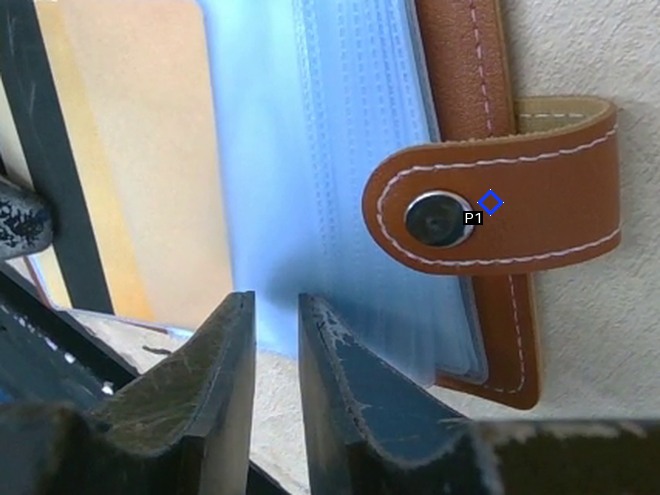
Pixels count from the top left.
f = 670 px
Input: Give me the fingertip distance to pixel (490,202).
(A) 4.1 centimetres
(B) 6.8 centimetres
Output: (B)
